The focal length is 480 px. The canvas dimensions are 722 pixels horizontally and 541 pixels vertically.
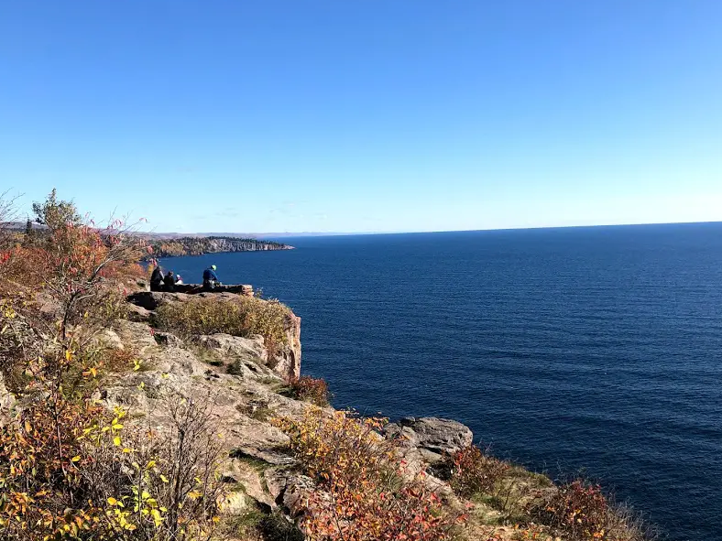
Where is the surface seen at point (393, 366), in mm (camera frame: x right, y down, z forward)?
(3345, 9993, 49160)

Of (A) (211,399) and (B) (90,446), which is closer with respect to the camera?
(B) (90,446)

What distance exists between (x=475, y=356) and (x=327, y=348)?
16994mm

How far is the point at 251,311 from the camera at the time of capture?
2770cm

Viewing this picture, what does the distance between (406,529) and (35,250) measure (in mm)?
21262

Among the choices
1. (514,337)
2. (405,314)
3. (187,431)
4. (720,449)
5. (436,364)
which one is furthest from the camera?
(405,314)

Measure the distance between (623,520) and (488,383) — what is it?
26.9m

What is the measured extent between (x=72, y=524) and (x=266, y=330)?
22.3 metres

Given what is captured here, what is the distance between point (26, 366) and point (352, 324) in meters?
61.6

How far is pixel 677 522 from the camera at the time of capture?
2485cm

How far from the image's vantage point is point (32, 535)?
557cm

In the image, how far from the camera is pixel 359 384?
44336 mm

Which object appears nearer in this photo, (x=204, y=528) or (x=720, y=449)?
(x=204, y=528)

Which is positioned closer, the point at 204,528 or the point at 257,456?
the point at 204,528

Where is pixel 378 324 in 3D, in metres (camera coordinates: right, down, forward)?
(2.55, 7.86, 68.59)

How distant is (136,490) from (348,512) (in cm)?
323

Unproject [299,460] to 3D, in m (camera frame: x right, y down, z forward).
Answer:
(-1.48, 4.58, 11.31)

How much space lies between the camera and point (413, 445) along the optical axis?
20143mm

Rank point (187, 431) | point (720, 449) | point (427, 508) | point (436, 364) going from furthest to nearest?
point (436, 364)
point (720, 449)
point (427, 508)
point (187, 431)

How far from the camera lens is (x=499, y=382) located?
43.4 metres

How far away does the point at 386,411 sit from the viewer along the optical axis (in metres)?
38.0

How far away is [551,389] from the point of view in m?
41.3

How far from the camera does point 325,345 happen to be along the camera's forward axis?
57.4 meters
